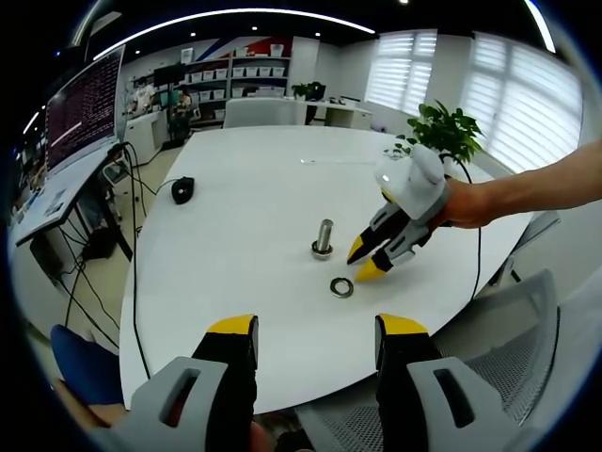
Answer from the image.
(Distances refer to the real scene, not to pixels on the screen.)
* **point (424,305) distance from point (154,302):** 16.7 inches.
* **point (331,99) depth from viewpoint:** 114.0 inches.
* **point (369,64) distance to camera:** 110.4 inches.
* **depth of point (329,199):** 18.6 inches.
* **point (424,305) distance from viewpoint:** 10.7 inches.
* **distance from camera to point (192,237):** 12.7 inches.
